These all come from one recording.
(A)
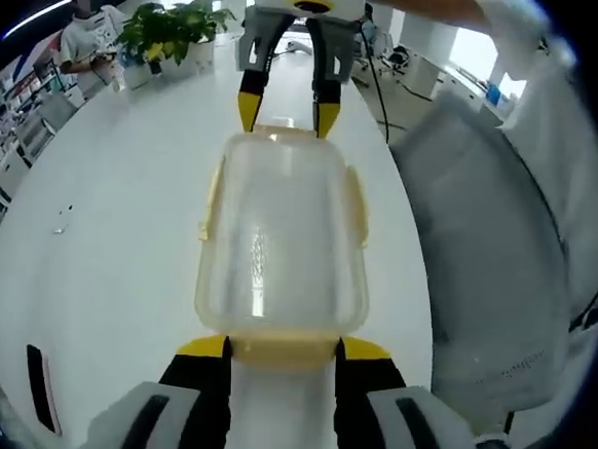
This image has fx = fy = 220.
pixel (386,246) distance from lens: 10 inches
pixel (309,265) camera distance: 7 inches
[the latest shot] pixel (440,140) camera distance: 11 inches
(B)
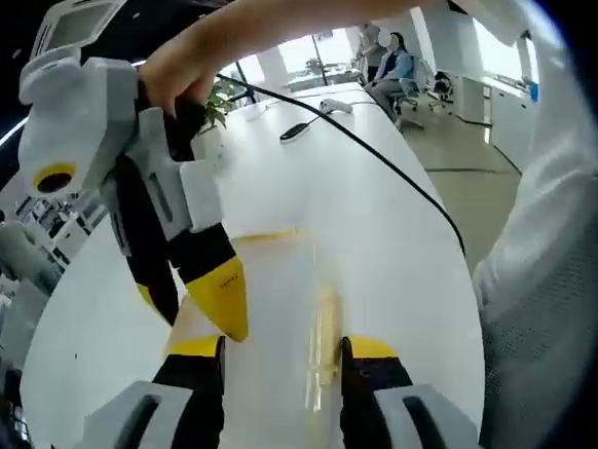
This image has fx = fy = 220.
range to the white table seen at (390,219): 10 inches
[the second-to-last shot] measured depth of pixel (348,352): 3 inches
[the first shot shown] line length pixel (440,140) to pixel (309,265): 12 inches
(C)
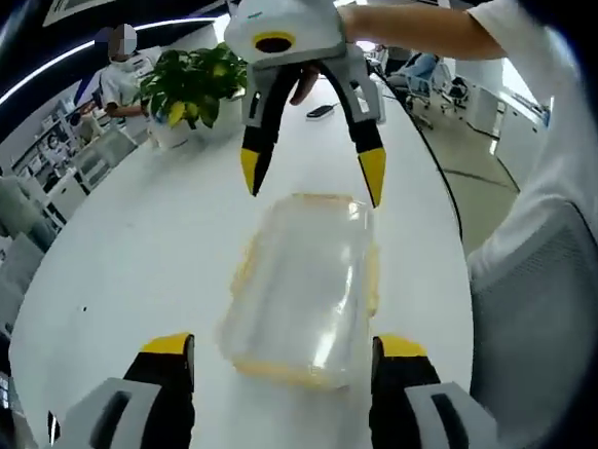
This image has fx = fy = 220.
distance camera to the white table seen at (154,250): 12 inches
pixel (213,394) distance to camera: 6 inches
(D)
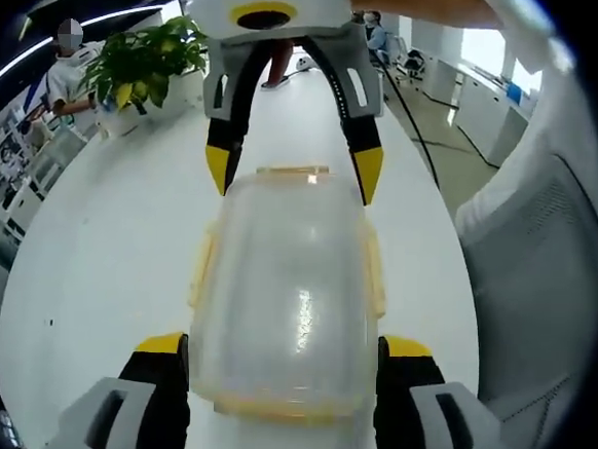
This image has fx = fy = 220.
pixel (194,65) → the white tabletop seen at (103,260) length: 20 inches
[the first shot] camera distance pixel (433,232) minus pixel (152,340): 5 inches
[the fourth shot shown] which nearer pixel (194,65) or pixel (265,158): Pixel (265,158)
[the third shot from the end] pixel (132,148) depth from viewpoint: 3 inches
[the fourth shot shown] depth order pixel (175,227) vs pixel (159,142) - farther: Pixel (159,142)
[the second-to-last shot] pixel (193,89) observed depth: 17 inches
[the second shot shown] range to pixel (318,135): 21 inches
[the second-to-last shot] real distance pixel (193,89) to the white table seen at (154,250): 16 inches
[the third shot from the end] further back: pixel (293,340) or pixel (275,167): Pixel (275,167)
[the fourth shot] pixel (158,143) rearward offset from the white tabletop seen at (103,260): 7 inches
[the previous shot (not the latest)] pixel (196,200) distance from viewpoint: 15 inches
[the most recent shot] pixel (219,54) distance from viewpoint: 4 inches
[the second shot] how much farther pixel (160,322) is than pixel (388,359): 6 inches
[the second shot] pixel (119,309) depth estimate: 11 inches
